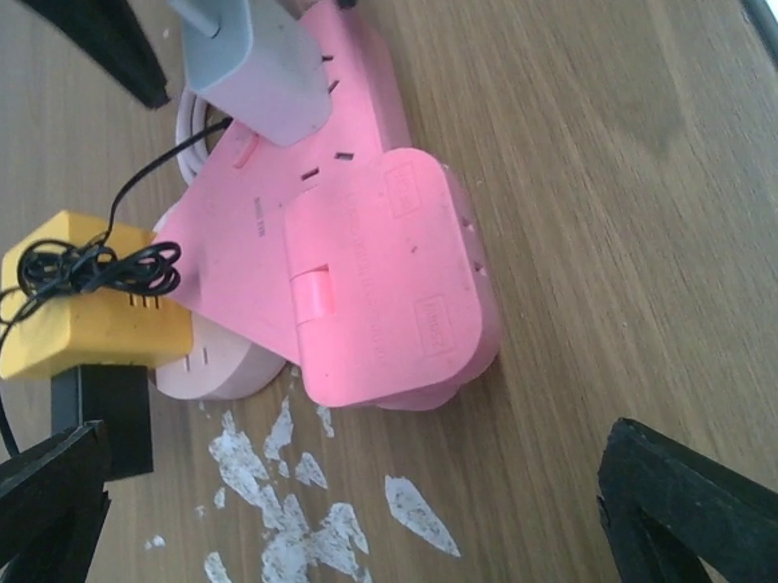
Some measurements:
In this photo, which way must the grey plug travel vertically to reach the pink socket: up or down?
down
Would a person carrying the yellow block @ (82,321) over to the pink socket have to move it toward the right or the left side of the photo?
right
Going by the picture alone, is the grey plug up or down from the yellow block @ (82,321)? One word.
up
